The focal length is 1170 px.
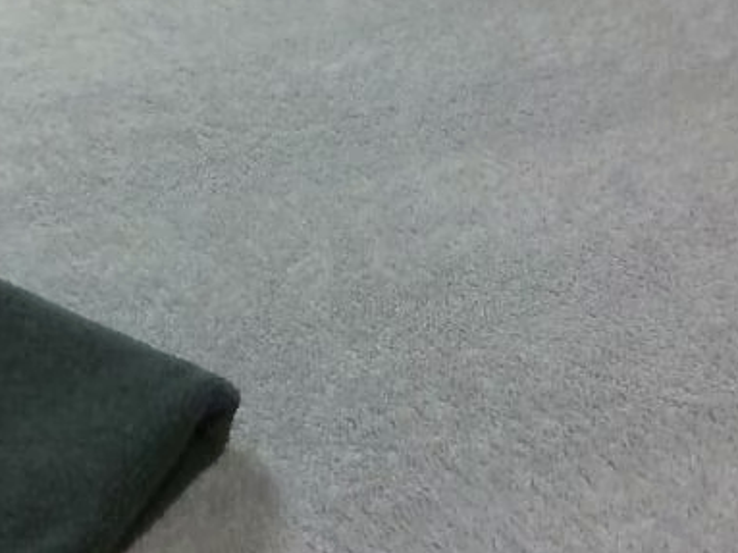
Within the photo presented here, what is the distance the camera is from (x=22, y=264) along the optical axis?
0.48m

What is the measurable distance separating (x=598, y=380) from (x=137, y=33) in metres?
0.31

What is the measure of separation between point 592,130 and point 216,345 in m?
0.20

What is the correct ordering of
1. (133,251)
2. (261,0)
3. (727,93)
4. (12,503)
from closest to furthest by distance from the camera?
(12,503), (133,251), (727,93), (261,0)

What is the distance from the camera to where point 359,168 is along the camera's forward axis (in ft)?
1.69

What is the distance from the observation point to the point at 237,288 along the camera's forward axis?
1.520 feet

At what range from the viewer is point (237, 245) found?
1.580ft

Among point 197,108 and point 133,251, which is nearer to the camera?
point 133,251

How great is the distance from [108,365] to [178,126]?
177mm

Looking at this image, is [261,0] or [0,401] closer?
[0,401]

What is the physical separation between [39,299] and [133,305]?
0.04 metres

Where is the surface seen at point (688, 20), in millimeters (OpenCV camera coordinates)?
(155, -124, 587)

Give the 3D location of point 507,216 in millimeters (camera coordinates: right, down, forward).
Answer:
(57, -25, 489)

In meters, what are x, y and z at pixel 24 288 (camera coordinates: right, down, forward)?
(-0.137, 0.005, 0.467)

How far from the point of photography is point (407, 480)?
392mm

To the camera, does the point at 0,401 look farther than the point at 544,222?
No

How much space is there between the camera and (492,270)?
466 mm

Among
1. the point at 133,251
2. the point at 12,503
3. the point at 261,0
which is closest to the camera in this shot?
the point at 12,503

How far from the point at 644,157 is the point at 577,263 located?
7.4 cm

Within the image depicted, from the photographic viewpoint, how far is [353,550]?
0.37 m

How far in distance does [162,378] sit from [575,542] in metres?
0.14

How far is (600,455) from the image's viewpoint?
0.40 m

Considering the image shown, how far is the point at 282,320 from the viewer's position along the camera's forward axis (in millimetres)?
450
